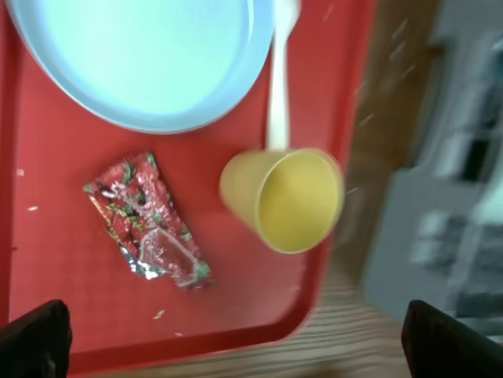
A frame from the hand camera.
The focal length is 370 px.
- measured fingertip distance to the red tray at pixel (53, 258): 229 mm
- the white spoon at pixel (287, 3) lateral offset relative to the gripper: right 41 mm
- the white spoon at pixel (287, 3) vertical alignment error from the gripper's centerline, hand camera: up 78 mm
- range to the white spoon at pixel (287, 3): 312 mm
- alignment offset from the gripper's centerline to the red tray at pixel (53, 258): left 141 mm; down 95 mm
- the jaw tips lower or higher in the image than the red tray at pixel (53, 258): lower
